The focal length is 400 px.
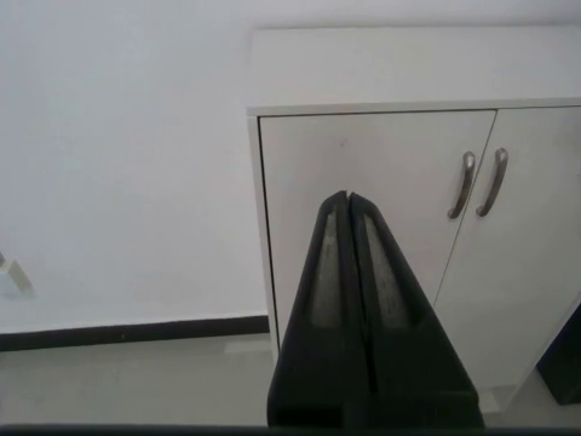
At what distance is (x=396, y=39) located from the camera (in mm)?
520

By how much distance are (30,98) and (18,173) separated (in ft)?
0.483

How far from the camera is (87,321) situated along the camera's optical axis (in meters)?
0.946

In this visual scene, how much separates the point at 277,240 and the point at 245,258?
1.349 feet

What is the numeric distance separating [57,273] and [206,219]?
343 millimetres

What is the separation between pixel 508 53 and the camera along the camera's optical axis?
473mm

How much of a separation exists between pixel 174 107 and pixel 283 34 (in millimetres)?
208

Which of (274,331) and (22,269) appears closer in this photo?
(274,331)

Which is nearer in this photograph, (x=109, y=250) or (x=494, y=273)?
(x=494, y=273)

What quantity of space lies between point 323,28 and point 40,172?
1.723 feet

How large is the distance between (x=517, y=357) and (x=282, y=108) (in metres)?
0.636

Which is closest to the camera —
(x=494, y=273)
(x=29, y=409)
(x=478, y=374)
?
(x=494, y=273)

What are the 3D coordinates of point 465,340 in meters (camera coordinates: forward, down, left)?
(0.640, 0.205, -0.291)

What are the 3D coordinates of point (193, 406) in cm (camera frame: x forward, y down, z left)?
(88.8, 41.8, 21.5)

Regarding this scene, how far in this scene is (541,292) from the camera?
568 mm

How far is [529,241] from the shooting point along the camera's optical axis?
0.496 meters

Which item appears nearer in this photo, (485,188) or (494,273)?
(485,188)

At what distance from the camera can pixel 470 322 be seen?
0.607 meters

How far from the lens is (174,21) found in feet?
1.853

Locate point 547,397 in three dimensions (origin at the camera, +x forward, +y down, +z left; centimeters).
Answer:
(87.8, 41.9, -59.9)

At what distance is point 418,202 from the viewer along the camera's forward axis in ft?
1.448

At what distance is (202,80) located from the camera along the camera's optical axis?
0.613m

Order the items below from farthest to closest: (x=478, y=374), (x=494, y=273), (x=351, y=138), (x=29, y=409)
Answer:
(x=29, y=409) > (x=478, y=374) > (x=494, y=273) > (x=351, y=138)
